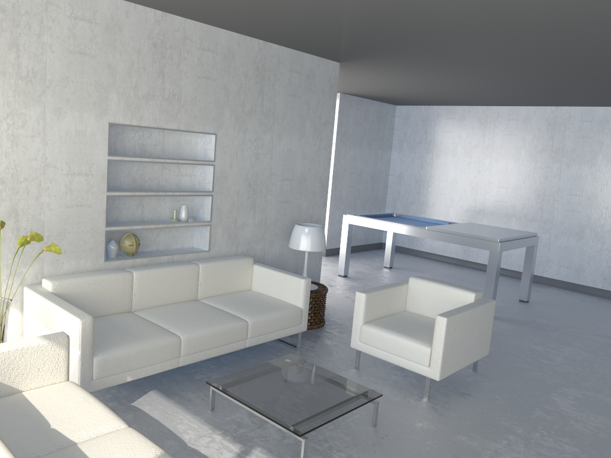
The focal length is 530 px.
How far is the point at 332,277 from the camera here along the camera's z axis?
6896 mm

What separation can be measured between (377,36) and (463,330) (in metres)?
2.26

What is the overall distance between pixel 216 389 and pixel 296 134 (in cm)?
268

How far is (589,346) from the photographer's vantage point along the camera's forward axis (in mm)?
4988

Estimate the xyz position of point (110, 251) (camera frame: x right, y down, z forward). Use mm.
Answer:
(-1442, 170, 3916)

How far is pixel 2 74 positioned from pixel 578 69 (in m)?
4.47

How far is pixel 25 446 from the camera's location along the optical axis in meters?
2.04

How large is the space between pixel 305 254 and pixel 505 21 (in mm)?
2525

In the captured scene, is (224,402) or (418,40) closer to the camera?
(224,402)

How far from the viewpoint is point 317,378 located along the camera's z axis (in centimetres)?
332

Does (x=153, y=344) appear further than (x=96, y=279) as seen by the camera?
No

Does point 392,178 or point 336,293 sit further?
point 392,178

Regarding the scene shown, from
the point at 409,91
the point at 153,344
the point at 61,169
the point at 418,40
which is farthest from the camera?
the point at 409,91

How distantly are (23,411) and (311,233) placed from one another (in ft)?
9.35

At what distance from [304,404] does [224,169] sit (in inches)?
87.2

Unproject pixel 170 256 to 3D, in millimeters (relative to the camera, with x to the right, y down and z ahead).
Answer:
(-1073, 215, 4200)

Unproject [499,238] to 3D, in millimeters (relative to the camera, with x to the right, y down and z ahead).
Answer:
(2039, 104, 5572)

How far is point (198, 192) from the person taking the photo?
430 centimetres

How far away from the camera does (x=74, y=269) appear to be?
3642 millimetres

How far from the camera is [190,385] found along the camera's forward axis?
350 centimetres

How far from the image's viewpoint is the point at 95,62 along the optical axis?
11.6 feet

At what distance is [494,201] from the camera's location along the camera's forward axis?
7978 millimetres

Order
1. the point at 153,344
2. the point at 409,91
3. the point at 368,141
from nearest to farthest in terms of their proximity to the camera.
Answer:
1. the point at 153,344
2. the point at 409,91
3. the point at 368,141
